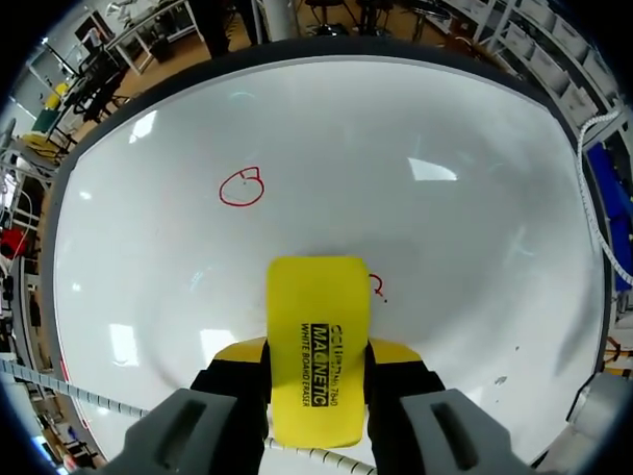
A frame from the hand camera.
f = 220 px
Which of the two, point <373, 241> or the yellow eraser near <313, 304>, is further from the camera? I'd go with point <373, 241>.
Estimate depth: point <389, 358>. Report lengths in millimeters. A rough figure will do. 75 mm.
Estimate depth: point <369, 285>. Report lengths in millimeters. A rough figure will do. Maybe 98 mm.
Range to point <155, 367>, in millimeters? A rough figure will do. About 118 mm from the camera.
How far does point <186, 384> lie from the point of view of this shot, in millimeters? A rough figure will do. 115 mm, roughly.
Between point <454, 342> and the yellow eraser near <313, 304>, how far is it, in millimeters? A rough figure will do. That's roughly 103 mm.
